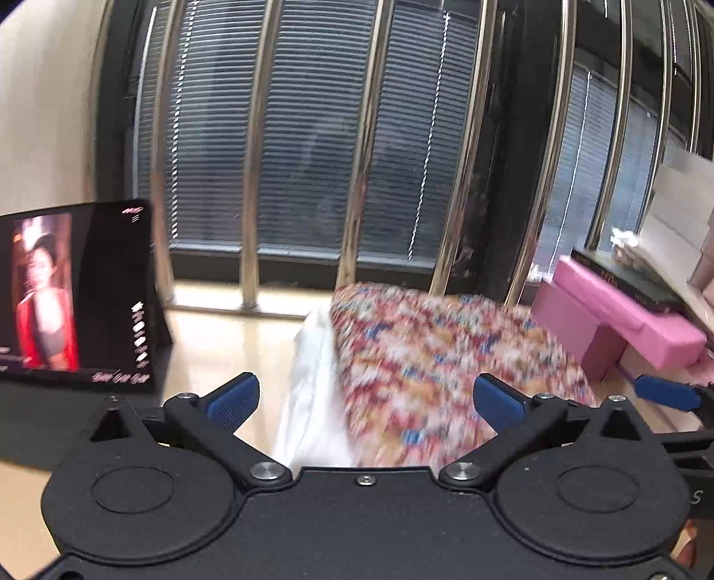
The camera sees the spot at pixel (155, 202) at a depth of 361mm.
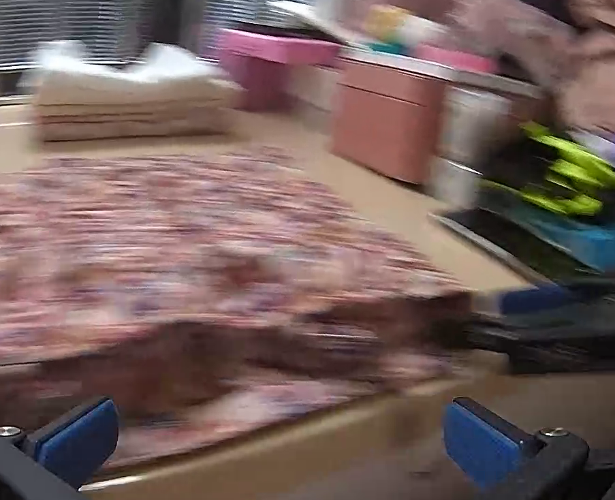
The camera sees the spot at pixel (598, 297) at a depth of 248mm.
